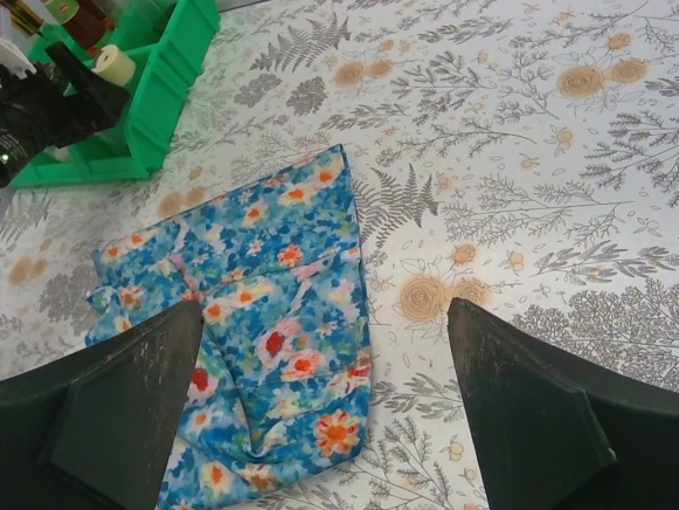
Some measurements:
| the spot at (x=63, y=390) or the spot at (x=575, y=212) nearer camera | The spot at (x=63, y=390). |
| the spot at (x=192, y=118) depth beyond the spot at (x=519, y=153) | 22 cm. |
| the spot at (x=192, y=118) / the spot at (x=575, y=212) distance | 52 cm. |
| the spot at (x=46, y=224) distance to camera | 70 cm. |
